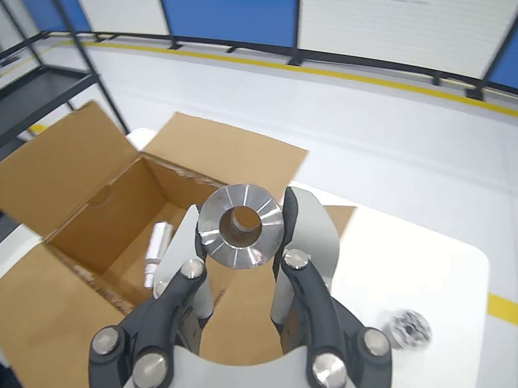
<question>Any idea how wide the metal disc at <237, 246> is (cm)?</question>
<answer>Something like 3.7 centimetres.</answer>
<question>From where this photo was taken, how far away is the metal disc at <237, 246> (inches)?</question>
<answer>The depth is 3.9 inches.</answer>
